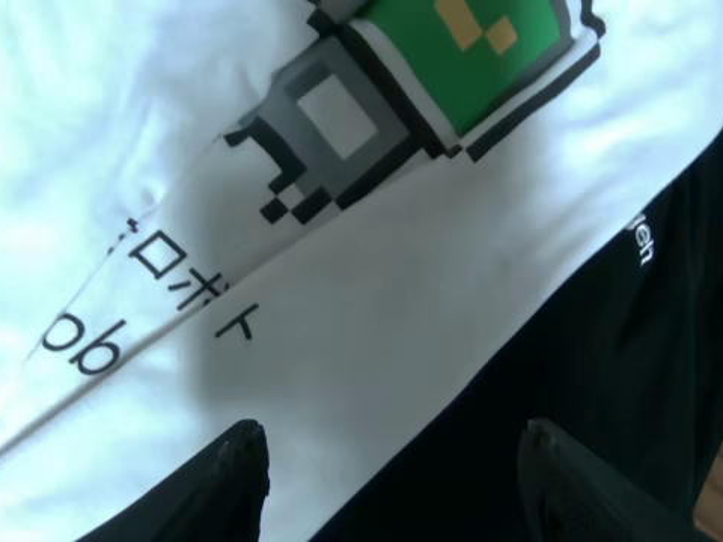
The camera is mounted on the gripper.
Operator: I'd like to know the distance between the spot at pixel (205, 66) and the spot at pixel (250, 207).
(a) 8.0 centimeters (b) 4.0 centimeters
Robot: b
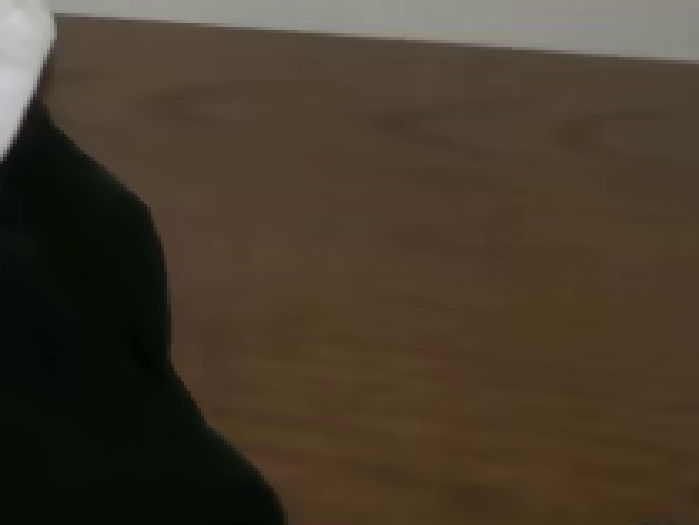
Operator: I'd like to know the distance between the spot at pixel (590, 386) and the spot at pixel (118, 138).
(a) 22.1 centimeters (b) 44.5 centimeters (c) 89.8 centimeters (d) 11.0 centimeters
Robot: a
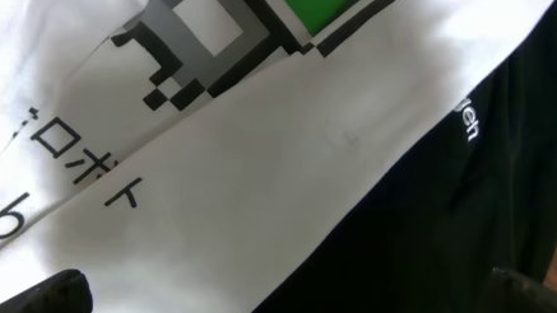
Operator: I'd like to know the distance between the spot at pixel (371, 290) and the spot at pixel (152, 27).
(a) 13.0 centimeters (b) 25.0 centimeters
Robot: a
